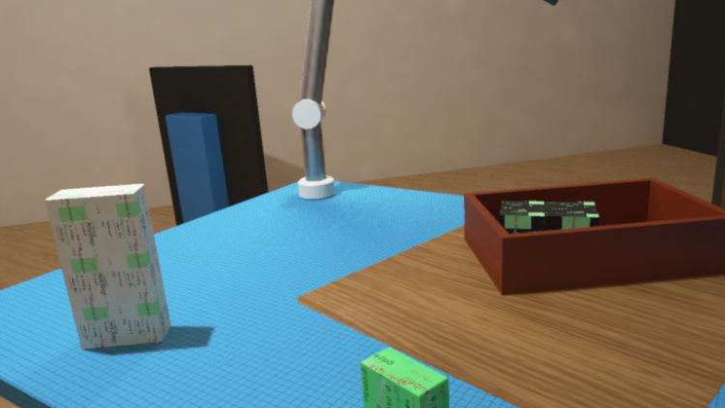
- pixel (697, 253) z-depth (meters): 0.699
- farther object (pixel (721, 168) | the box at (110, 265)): pixel (721, 168)
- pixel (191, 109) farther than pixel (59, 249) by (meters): 1.848
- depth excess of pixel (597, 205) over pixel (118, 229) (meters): 0.263
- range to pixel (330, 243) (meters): 0.915
